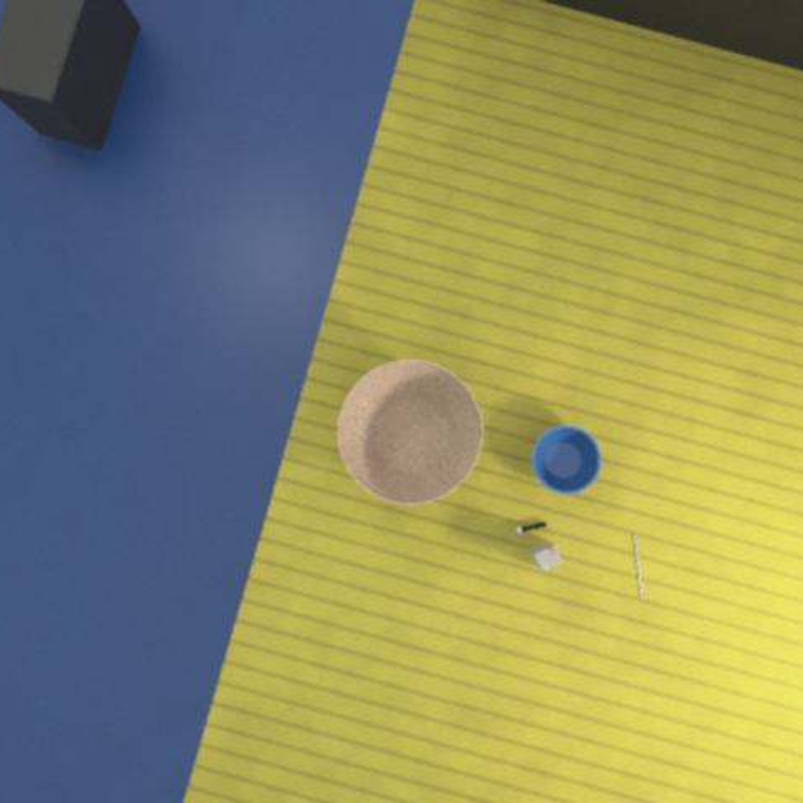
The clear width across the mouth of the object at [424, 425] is 16.7 cm.
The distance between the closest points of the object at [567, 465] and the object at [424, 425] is 7.5 cm.
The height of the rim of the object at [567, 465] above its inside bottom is 3.7 cm.
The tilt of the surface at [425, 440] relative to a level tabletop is 0 degrees.
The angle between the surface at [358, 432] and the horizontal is 63 degrees.
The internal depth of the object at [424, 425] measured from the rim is 8.3 cm.
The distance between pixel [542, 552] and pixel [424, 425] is 22.0 cm.
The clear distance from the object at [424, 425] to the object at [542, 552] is 12.0 cm.
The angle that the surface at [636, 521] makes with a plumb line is 90 degrees.
